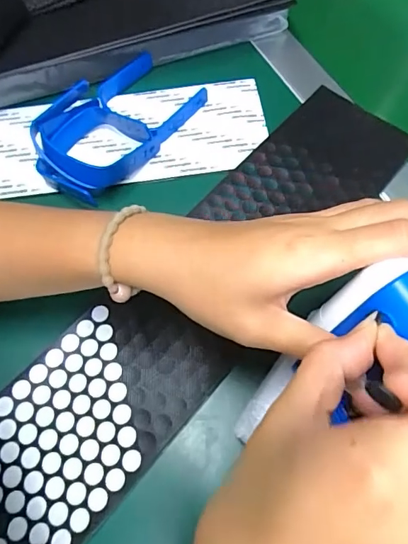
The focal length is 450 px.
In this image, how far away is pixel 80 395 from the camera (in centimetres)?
30.5

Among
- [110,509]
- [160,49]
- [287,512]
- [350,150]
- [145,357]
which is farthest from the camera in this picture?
[160,49]

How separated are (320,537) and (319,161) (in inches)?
11.73

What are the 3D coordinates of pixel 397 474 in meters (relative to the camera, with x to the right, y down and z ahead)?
(0.046, 0.048, 0.115)

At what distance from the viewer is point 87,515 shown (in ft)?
0.913

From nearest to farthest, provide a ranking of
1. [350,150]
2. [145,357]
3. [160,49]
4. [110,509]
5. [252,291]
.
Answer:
1. [252,291]
2. [110,509]
3. [145,357]
4. [350,150]
5. [160,49]

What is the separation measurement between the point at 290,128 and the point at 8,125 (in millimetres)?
249

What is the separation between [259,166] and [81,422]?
228mm

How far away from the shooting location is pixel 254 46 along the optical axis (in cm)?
42.1

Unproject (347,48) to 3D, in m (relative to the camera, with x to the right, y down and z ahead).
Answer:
(0.222, -0.345, 0.663)

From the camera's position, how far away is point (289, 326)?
203mm

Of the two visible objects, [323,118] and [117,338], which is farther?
[323,118]

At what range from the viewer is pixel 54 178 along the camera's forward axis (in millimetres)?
351

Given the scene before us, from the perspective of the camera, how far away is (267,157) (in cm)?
36.7

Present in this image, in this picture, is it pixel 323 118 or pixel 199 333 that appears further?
pixel 323 118

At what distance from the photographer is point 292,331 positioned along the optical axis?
0.203 meters

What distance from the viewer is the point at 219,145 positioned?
37.3 centimetres

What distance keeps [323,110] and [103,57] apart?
0.202m

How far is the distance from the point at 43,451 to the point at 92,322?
0.271ft

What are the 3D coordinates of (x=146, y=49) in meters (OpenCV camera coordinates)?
(-0.053, -0.206, 0.397)

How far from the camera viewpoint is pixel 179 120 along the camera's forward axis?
377 mm

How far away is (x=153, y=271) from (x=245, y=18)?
0.303 metres

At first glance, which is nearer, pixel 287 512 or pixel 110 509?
pixel 287 512
